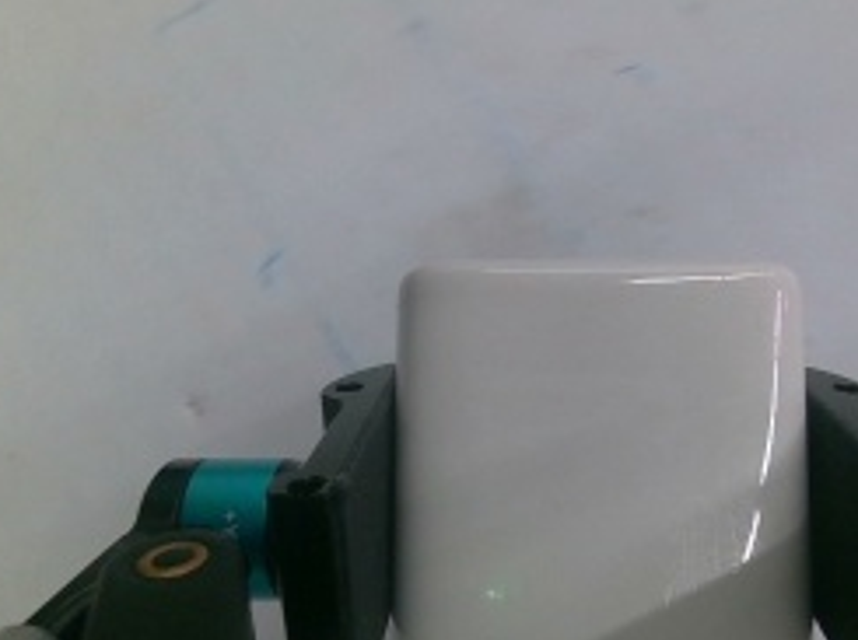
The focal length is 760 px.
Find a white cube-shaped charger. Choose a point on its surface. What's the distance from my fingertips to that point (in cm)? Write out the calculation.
Where the fingertips would meet: pixel (586, 466), depth ≈ 11.4 cm
White cube-shaped charger: pixel (607, 571), depth ≈ 8.7 cm
Forward = object depth − fingertip depth = 8.7 − 11.4 = -2.7 cm
Right of the fingertips ≈ 0.0 cm
Down from the fingertips ≈ 1.0 cm
Straight-line distance = √(forward² + right² + down²) = √((-2.7)² + 0.0² + 1.0²) = 2.9 cm
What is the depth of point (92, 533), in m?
0.16
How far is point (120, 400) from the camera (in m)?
0.16
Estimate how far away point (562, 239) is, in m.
0.17
